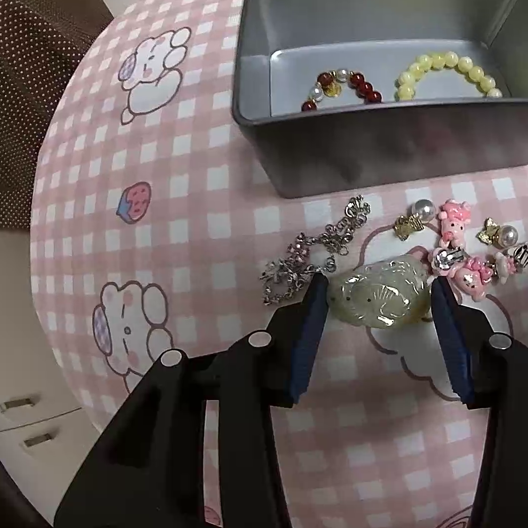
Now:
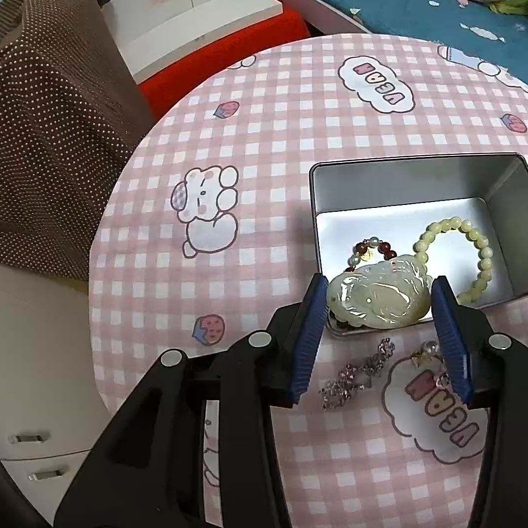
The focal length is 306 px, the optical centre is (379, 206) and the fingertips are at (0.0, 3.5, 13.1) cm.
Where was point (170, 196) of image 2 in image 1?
[118, 70]
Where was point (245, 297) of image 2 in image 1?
[178, 155]
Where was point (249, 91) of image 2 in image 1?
out of view
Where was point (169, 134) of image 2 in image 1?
[128, 19]
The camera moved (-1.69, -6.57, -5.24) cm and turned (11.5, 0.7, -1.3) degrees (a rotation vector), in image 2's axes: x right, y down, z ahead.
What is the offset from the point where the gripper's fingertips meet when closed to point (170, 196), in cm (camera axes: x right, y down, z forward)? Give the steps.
Same point in image 1: (118, 70)
Lens distortion: too large to triangulate
Estimated depth: about 21.4 cm
Right of the camera: about -17.7 cm
Down from the camera: about -0.8 cm
Offset = (right, down, depth) - fingertips = (-17.7, -0.8, 21.4) - (0.0, 3.5, 13.1) = (-17.7, -4.3, 8.3) cm
If I closed now, would that point be between the fingertips? no
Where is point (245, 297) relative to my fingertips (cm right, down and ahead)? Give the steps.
Same point in image 1: (178, 155)
Lens distortion: too large to triangulate
Estimated depth: about 19.1 cm
Right of the camera: about -9.4 cm
Down from the camera: about 6.4 cm
Offset = (right, down, depth) - fingertips = (-9.4, 6.4, 19.1) - (0.0, 3.5, 13.1) = (-9.4, 2.9, 6.0) cm
If I closed now, would that point be between the fingertips? no
